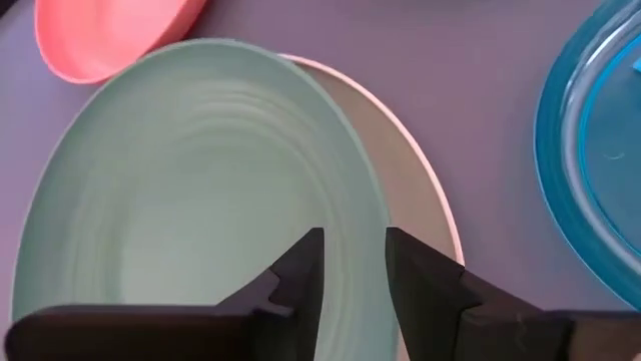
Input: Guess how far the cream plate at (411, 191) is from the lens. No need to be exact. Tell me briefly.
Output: Somewhere near 15 centimeters.
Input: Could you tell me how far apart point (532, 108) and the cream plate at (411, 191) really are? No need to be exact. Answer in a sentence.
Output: My estimate is 7 centimeters.
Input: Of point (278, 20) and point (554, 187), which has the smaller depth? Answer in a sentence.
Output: The nearer one is point (554, 187).
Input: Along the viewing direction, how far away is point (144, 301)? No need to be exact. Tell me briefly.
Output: Maybe 20 centimeters.
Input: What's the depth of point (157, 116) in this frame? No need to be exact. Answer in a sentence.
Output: It's roughly 21 centimeters from the lens.
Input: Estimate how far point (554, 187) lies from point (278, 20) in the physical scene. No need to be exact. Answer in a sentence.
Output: They're about 18 centimeters apart.
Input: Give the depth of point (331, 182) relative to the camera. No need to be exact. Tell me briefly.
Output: Looks like 16 centimeters.
